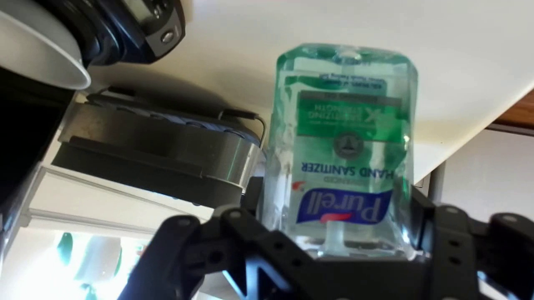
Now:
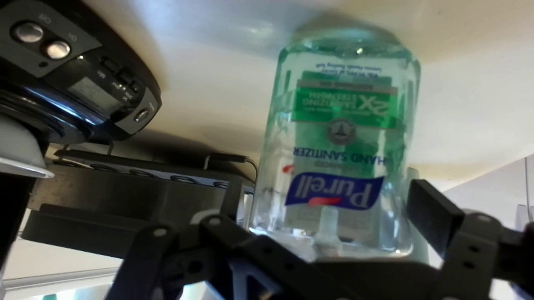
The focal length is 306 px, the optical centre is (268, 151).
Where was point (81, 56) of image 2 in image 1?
out of view
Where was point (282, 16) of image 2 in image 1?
out of view
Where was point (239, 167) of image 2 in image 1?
[249, 123]
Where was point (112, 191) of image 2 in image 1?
[133, 130]
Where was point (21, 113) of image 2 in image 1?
[74, 13]
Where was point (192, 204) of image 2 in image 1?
[203, 146]
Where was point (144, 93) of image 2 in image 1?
[171, 13]
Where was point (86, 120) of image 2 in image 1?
[124, 30]
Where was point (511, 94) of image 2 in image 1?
[480, 20]
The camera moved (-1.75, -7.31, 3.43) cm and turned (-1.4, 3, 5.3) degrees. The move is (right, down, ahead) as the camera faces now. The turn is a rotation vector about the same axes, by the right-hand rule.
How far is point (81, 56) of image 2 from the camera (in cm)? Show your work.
In image 1: out of view, so can't triangulate
Estimated depth ≈ 16.8 cm
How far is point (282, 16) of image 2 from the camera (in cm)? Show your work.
In image 1: out of view, so can't triangulate
Estimated depth ≈ 15.0 cm
